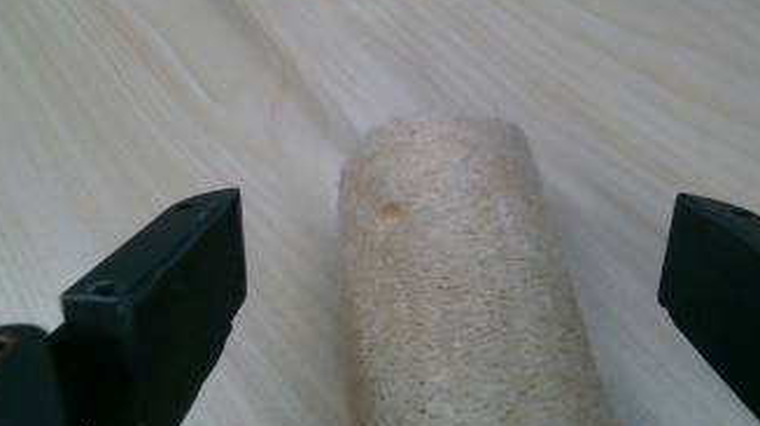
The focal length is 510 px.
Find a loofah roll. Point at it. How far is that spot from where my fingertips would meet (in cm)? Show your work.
Where the fingertips would meet: pixel (442, 206), depth ≈ 11.2 cm
Loofah roll: pixel (476, 380), depth ≈ 8.0 cm
Forward = object depth - fingertip depth = 8.0 - 11.2 = -3.2 cm
Right of the fingertips ≈ 0.3 cm
Down from the fingertips ≈ 2.6 cm
Distance = √(forward² + right² + down²) = √((-3.2)² + 0.3² + 2.6²) = 4.1 cm
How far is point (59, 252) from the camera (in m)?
0.145
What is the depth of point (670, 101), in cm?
16.8
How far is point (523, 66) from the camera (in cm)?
17.6
